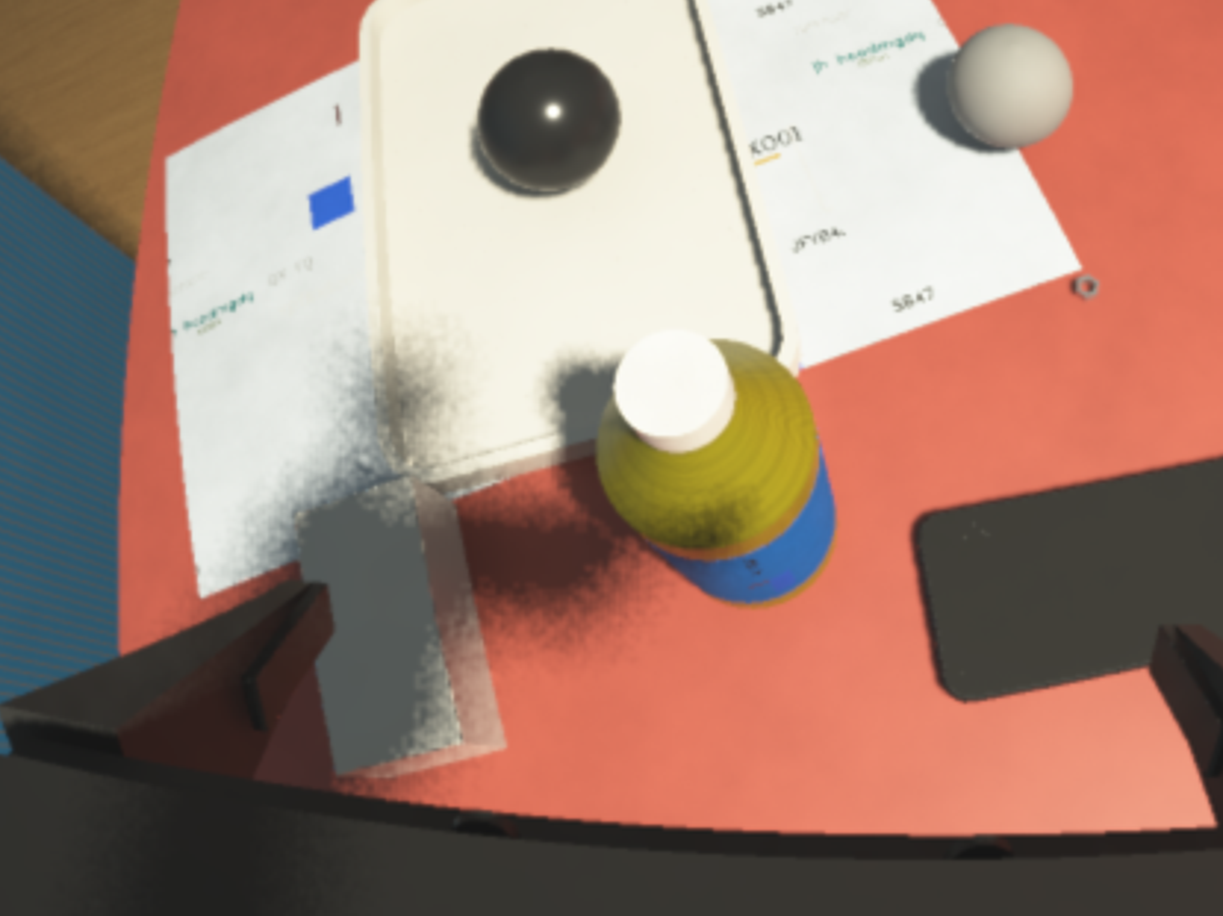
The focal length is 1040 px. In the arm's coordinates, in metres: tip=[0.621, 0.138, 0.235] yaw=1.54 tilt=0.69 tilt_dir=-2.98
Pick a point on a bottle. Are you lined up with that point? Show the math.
Bottle: pixel (720, 466)
Where the gripper would land if lowered vertically: (854, 734)
Gap right in the image ≈ -0.033 m
Gap up in the image ≈ 0.067 m
Image right, in the arm's axes = (cos(yaw), sin(yaw)) = (cos(1.54), sin(1.54)) = (0.031, 1.000)
Image up, in the arm's axes = (-sin(yaw), cos(yaw)) = (-1.000, 0.031)
Move = gap right · image right + gap up · image up = -0.033 · (0.031, 1.000) + 0.067 · (-1.000, 0.031) = (-0.068, -0.031) m
Target = tip + move = (0.621, 0.138) + (-0.068, -0.031) = (0.553, 0.107) m
Length of the move = √((-0.068)² + (-0.031)²) = 0.075 m
Lined up (within 0.02 m)? 0.075 ≥ 0.02, so no
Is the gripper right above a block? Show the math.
Block: pixel (399, 631)
Where the gripper would land if lowered vertically: (854, 734)
Gap right in the image ≈ -0.171 m
Gap up in the image ≈ 0.027 m
Image right, in the arm's axes = (cos(yaw), sin(yaw)) = (cos(1.54), sin(1.54)) = (0.031, 1.000)
Image up, in the arm's axes = (-sin(yaw), cos(yaw)) = (-1.000, 0.031)
Move = gap right · image right + gap up · image up = -0.171 · (0.031, 1.000) + 0.027 · (-1.000, 0.031) = (-0.032, -0.170) m
Target = tip + move = (0.621, 0.138) + (-0.032, -0.170) = (0.589, -0.032) m
Length of the move = √((-0.032)² + (-0.170)²) = 0.173 m
Lined up (within 0.02 m)? 0.173 ≥ 0.02, so no
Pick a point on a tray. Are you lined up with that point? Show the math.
Tray: pixel (576, 266)
Where the gripper would land if lowered vertically: (854, 734)
Gap right in the image ≈ -0.130 m
Gap up in the image ≈ 0.201 m
Image right, in the arm's axes = (cos(yaw), sin(yaw)) = (cos(1.54), sin(1.54)) = (0.031, 1.000)
Image up, in the arm's axes = (-sin(yaw), cos(yaw)) = (-1.000, 0.031)
Move = gap right · image right + gap up · image up = -0.130 · (0.031, 1.000) + 0.201 · (-1.000, 0.031) = (-0.205, -0.124) m
Target = tip + move = (0.621, 0.138) + (-0.205, -0.124) = (0.416, 0.014) m
Length of the move = √((-0.205)² + (-0.124)²) = 0.240 m
Lined up (within 0.02 m)? 0.240 ≥ 0.02, so no
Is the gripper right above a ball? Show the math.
Ball: pixel (1009, 86)
Where the gripper would land if lowered vertically: (854, 734)
Gap right in the image ≈ 0.063 m
Gap up in the image ≈ 0.260 m
Image right, in the arm's axes = (cos(yaw), sin(yaw)) = (cos(1.54), sin(1.54)) = (0.031, 1.000)
Image up, in the arm's axes = (-sin(yaw), cos(yaw)) = (-1.000, 0.031)
Move = gap right · image right + gap up · image up = 0.063 · (0.031, 1.000) + 0.260 · (-1.000, 0.031) = (-0.258, 0.071) m
Target = tip + move = (0.621, 0.138) + (-0.258, 0.071) = (0.363, 0.209) m
Length of the move = √((-0.258)² + 0.071²) = 0.268 m
Lined up (within 0.02 m)? 0.268 ≥ 0.02, so no
